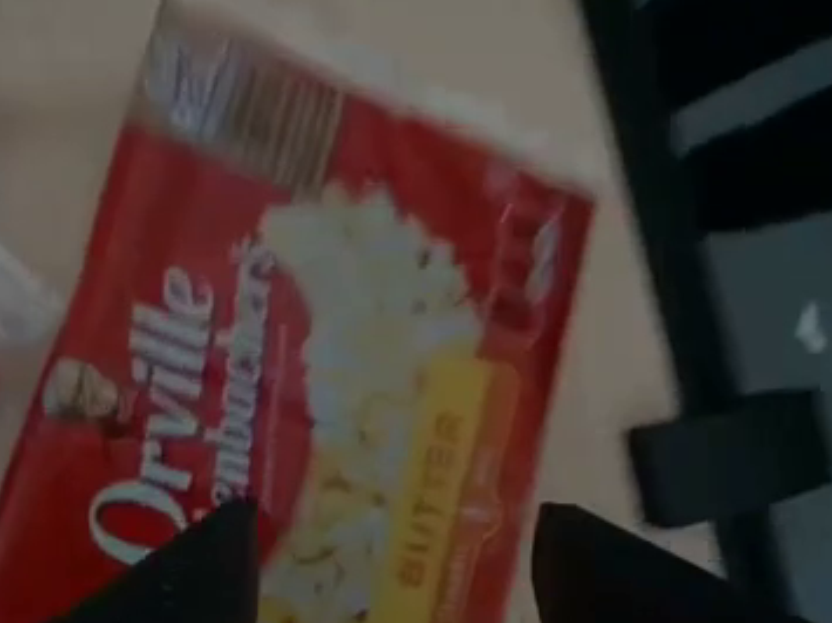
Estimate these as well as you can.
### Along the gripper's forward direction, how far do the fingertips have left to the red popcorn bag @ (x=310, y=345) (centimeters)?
4.6

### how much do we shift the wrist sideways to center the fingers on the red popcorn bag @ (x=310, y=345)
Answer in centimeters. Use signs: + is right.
-1.5

